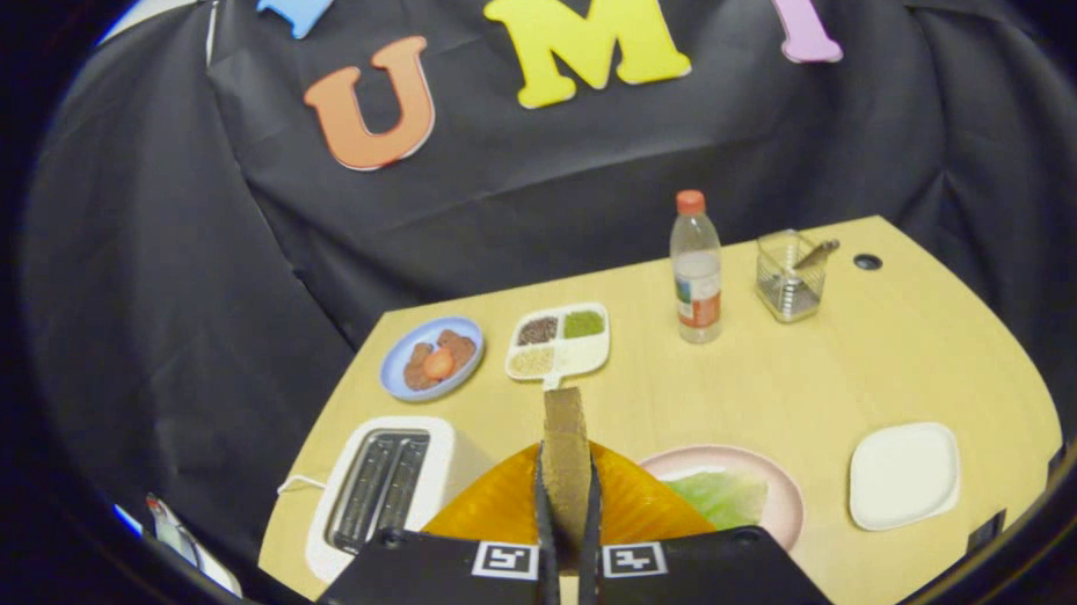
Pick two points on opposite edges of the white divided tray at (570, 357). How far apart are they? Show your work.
True size ≈ 16.5 cm
Edges: (505, 358), (609, 337)
Size in pixels = √((609 − 505)² + (358 − 337)²) = 106 px
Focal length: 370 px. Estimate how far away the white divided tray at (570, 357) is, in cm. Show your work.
Depth = focal length × true size ÷ size in pixels = 370 × 16.5 ÷ 106 = 57.6 cm
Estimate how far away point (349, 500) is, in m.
0.205
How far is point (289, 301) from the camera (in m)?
0.736
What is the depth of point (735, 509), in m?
0.253
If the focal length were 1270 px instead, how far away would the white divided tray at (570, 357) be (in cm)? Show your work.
Depth = focal length × true size ÷ size in pixels = 1270 × 16.5 ÷ 106 = 197.7 cm
